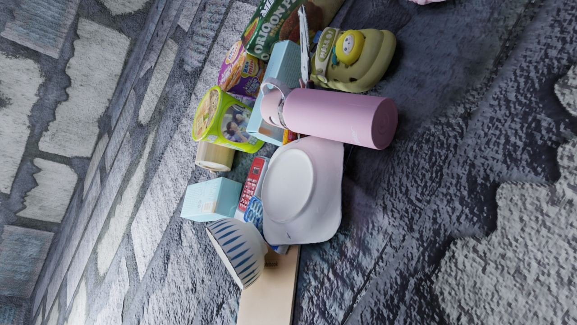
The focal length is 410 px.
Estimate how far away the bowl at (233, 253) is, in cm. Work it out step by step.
Opposite edges: (215, 221), (253, 283)
Real span ≈ 11.6 cm
Span in pixels = √((253 - 215)² + (283 - 221)²) = 73 px
Depth = focal length × real span / span in pixels = 410 × 11.6 / 73 = 65.2 cm
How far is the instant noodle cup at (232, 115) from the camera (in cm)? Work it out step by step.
Opposite edges: (192, 125), (264, 142)
Real span ≈ 14.3 cm
Span in pixels = √((264 - 192)² + (142 - 125)²) = 74 px
Depth = focal length × real span / span in pixels = 410 × 14.3 / 74 = 79.2 cm
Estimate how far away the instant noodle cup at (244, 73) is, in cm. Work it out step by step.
Opposite edges: (241, 40), (224, 91)
Real span ≈ 10.8 cm
Span in pixels = √((241 - 224)² + (91 - 40)²) = 54 px
Depth = focal length × real span / span in pixels = 410 × 10.8 / 54 = 82.0 cm
